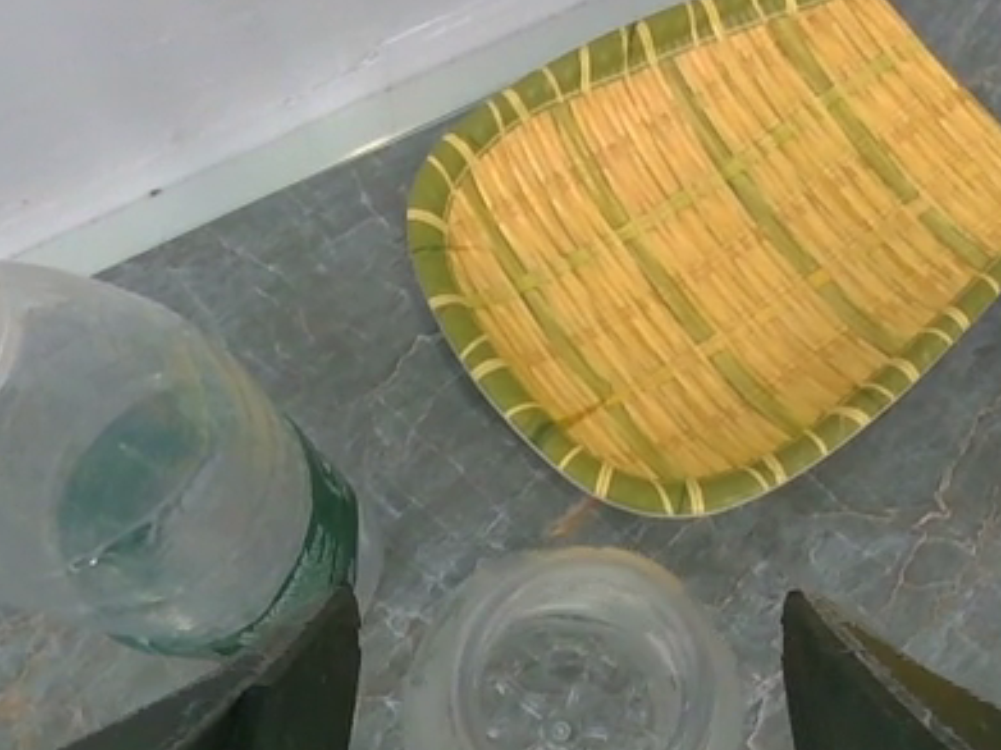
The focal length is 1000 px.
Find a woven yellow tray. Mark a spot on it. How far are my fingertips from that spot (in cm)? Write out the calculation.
Where the fingertips would meet: at (571, 617), depth ≈ 14.9 cm
Woven yellow tray: at (700, 244), depth ≈ 36.4 cm
Forward = object depth - fingertip depth = 36.4 - 14.9 = 21.5 cm
Right of the fingertips ≈ 4.4 cm
Down from the fingertips ≈ -10.5 cm
Total distance = √(forward² + right² + down²) = √(21.5² + 4.4² + (-10.5)²) = 24.3 cm
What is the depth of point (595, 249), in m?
0.360
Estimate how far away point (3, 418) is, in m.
0.142
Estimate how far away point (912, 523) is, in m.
0.343
